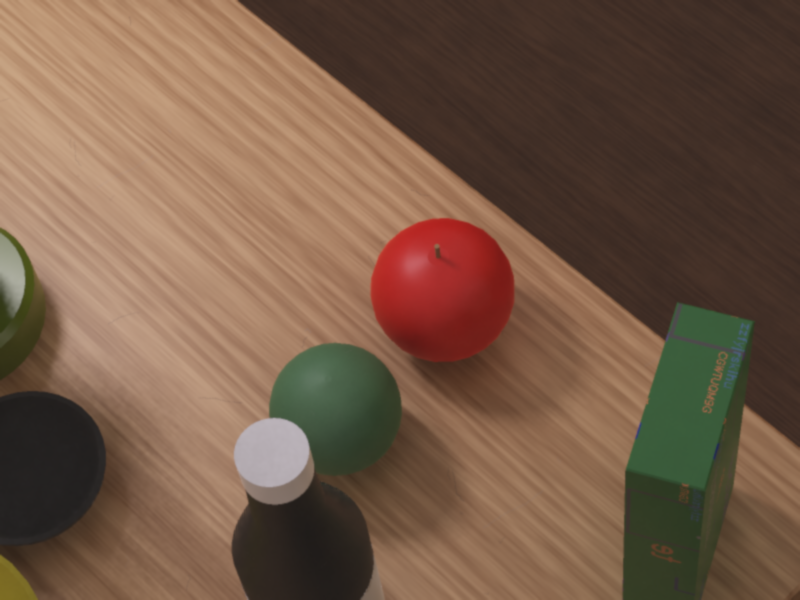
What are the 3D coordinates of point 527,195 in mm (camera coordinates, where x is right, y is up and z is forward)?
(112, 92, 1903)

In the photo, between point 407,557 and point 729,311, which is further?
point 729,311

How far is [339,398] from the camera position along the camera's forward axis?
3.444ft

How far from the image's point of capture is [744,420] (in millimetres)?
1098

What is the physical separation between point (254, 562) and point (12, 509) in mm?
234

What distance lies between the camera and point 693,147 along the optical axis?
191.3 centimetres

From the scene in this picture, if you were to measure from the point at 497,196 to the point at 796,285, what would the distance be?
0.272m

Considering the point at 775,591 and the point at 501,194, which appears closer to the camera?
the point at 775,591

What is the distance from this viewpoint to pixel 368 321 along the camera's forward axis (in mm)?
1143

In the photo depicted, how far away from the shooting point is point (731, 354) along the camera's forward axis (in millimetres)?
922

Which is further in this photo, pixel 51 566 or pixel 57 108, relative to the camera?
pixel 57 108

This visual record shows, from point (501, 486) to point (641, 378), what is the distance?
0.094 metres

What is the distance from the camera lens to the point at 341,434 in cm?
105.1

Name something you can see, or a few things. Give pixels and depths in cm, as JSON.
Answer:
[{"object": "bottle", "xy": [297, 524], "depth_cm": 88.1}]

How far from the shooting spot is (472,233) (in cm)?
109.2

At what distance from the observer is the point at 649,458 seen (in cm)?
90.2

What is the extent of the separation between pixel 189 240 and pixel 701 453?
37.9cm

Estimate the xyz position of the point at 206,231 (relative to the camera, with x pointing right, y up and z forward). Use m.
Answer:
(-0.106, 0.037, 1.179)
